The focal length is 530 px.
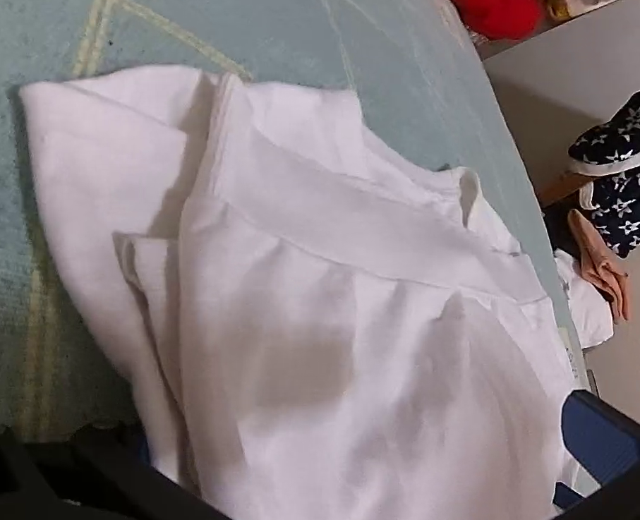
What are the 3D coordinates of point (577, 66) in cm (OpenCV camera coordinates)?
(88.4, -69.0, 160.2)

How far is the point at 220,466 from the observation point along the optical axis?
0.335 ft

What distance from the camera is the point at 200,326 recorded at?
0.372 ft

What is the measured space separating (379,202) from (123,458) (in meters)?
0.164

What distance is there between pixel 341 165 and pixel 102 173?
119mm

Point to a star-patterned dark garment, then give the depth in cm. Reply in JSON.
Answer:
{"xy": [638, 166], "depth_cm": 112.6}

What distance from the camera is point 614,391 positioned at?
4.613ft

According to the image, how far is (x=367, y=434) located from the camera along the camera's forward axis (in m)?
0.148

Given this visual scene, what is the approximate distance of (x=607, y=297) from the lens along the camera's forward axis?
1.168 metres

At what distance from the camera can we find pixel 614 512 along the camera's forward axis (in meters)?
0.061

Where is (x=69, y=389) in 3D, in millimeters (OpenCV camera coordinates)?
(-52, 26, 97)

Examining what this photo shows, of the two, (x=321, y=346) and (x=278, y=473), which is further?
(x=321, y=346)

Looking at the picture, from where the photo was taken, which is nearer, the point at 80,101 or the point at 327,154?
the point at 80,101

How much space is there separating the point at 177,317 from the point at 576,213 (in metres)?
1.314

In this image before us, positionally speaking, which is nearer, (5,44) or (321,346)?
(5,44)

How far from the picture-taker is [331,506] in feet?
0.405

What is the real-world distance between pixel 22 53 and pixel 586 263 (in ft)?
4.153

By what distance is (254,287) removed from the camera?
135mm
